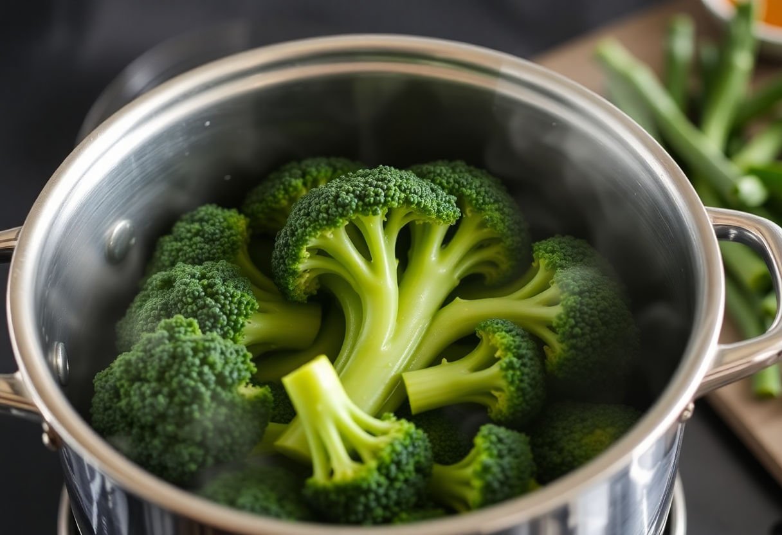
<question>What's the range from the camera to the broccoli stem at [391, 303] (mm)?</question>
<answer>433</answer>
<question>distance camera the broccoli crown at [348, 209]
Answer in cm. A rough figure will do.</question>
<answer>42</answer>
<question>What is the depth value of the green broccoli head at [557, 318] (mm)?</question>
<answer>427</answer>
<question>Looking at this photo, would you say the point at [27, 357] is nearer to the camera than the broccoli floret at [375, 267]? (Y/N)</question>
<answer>Y</answer>
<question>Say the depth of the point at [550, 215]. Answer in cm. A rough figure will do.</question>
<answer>49</answer>
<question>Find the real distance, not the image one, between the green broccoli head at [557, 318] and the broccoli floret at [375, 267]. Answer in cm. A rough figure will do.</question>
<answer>6</answer>
